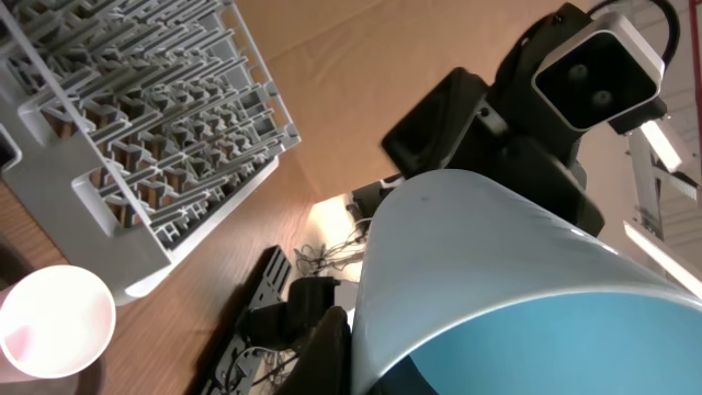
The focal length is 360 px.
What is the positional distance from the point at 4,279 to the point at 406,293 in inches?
14.70

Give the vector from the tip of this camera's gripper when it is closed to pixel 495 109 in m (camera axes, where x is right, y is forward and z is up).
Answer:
(0.080, 0.104, 0.084)

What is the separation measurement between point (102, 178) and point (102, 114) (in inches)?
6.10

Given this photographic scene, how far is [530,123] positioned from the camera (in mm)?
198

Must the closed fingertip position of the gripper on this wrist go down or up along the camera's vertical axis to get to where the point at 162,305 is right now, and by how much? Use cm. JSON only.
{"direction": "down", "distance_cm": 9.7}

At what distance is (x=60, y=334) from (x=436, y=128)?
0.290 m

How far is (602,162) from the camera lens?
10.861 feet

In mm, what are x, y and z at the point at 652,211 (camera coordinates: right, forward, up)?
(2633, 3111, -116)

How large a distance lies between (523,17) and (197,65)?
2.353 feet

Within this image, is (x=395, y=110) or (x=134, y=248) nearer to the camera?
(x=134, y=248)

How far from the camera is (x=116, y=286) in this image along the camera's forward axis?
355 millimetres

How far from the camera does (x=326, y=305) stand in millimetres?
480

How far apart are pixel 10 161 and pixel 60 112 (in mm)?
67

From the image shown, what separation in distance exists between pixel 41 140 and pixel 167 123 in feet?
0.740

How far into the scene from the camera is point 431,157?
0.178 meters

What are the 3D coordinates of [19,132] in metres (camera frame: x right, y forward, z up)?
(-0.287, 0.303, 0.056)

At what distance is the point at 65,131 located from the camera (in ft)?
1.018

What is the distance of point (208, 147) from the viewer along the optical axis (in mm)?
599

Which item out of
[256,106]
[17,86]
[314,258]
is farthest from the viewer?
[314,258]

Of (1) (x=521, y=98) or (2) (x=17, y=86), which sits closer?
(1) (x=521, y=98)

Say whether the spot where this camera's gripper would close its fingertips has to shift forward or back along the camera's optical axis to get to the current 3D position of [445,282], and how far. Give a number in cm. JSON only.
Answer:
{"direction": "back", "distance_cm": 1.8}

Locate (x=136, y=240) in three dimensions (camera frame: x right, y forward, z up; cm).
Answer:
(-20.5, 33.4, -4.0)

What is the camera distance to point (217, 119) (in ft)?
2.109

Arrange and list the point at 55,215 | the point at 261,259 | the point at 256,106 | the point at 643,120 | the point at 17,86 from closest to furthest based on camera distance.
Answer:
the point at 643,120
the point at 17,86
the point at 55,215
the point at 261,259
the point at 256,106

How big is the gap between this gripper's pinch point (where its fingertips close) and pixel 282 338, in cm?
44.2

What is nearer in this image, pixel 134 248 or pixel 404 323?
pixel 404 323

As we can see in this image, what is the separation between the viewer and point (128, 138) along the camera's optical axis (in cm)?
45.7
